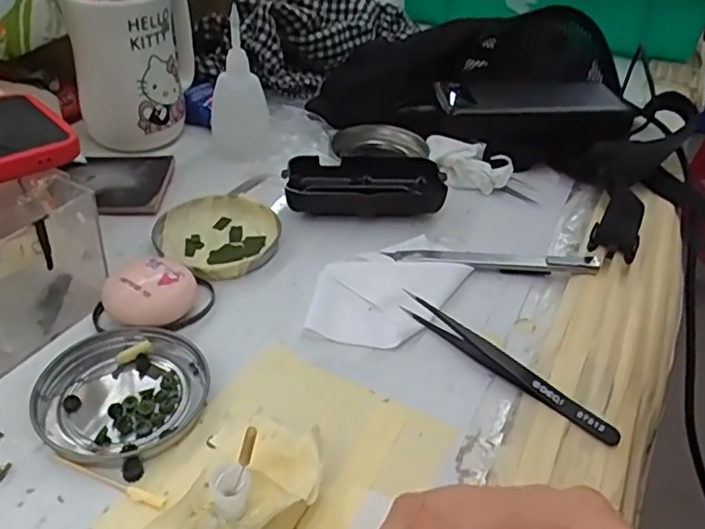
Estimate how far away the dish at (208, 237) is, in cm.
40.7
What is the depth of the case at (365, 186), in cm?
44.3
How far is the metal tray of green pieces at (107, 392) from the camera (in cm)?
30.4
